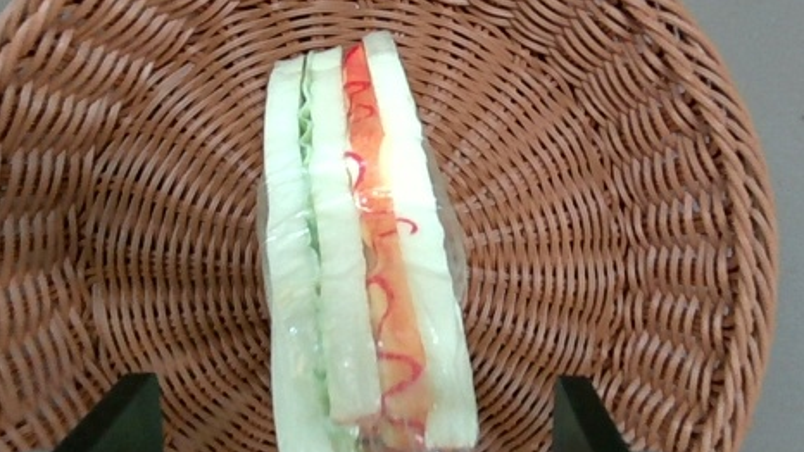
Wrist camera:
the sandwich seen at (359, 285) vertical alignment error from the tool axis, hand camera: Up by 21 mm.
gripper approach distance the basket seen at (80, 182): 100 mm.
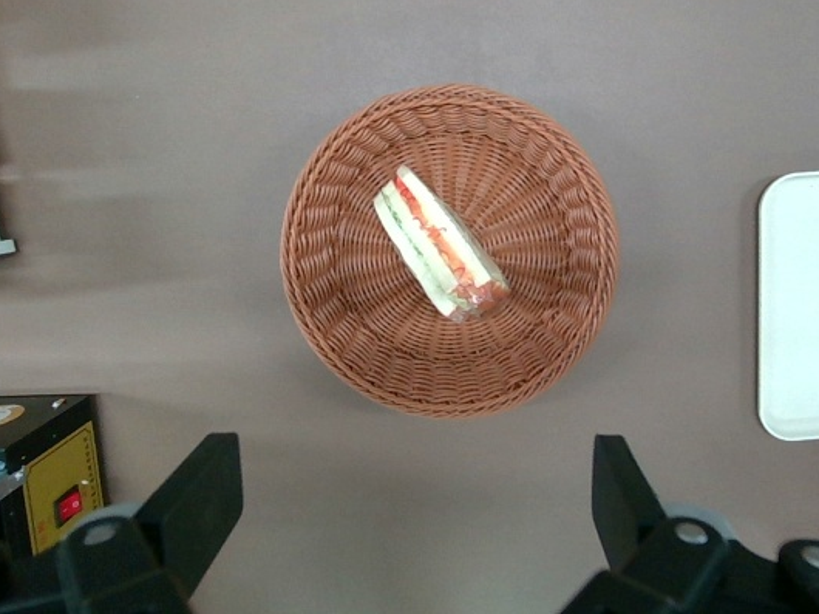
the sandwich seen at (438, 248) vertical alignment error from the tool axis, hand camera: Up by 2 mm.
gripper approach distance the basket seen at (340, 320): 390 mm.
